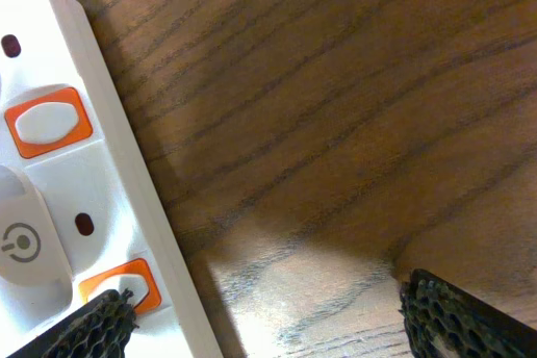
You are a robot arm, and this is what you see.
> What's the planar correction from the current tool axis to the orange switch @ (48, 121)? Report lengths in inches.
2.3 inches to the left; 1.9 inches up
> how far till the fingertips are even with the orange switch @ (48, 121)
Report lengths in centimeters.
approx. 2.4 centimeters
